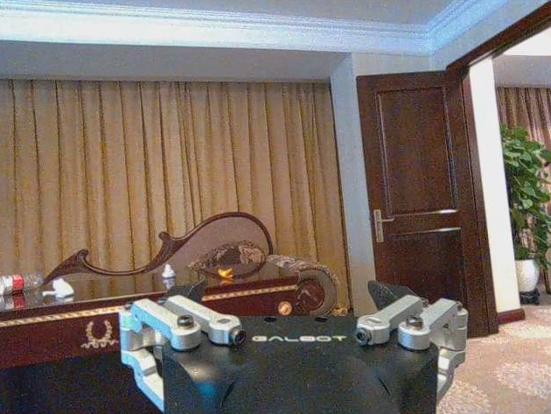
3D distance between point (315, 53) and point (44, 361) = 2.59m
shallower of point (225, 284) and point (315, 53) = point (225, 284)
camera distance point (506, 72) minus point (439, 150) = 0.96m
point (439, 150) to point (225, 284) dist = 2.17m
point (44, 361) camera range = 0.92m
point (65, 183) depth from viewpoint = 2.87m
